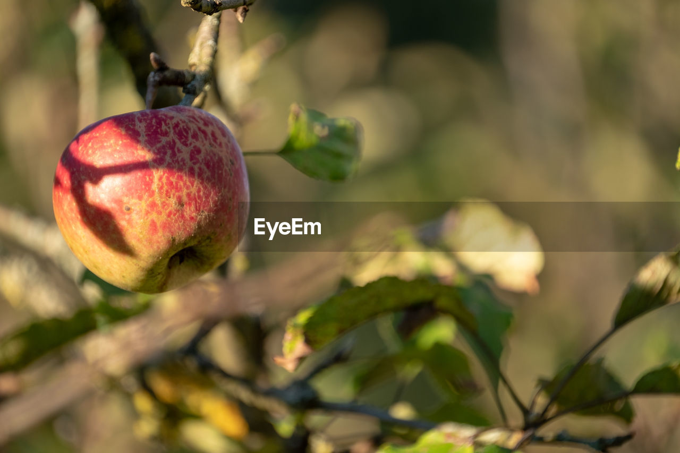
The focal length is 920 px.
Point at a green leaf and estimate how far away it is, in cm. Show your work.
Location: (364, 310)
Edges: (285, 335), (456, 289)
Span in pixels = sqrt((456 - 285)**2 + (335 - 289)**2) = 177 px
True span ~ 6.4 cm
Depth = focal length * true span / span in pixels = 920 * 6.4 / 177 = 33.3 cm
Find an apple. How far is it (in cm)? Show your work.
Location: (152, 196)
Edges: (56, 222), (245, 172)
Span in pixels = sqrt((245 - 56)**2 + (222 - 172)**2) = 196 px
True span ~ 6.3 cm
Depth = focal length * true span / span in pixels = 920 * 6.3 / 196 = 29.6 cm
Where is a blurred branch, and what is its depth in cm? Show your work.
Location: (585, 442)
Edges: (534, 438), (631, 438)
Span in pixels = 631 - 534 = 97 px
True span ~ 3.4 cm
Depth = focal length * true span / span in pixels = 920 * 3.4 / 97 = 32.2 cm
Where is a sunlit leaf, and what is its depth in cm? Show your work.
Location: (493, 246)
Edges: (449, 213), (537, 281)
Span in pixels = sqrt((537 - 449)**2 + (281 - 213)**2) = 111 px
True span ~ 5.3 cm
Depth = focal length * true span / span in pixels = 920 * 5.3 / 111 = 43.9 cm
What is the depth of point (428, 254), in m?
0.441
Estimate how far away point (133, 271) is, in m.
0.302
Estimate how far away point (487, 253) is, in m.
0.438
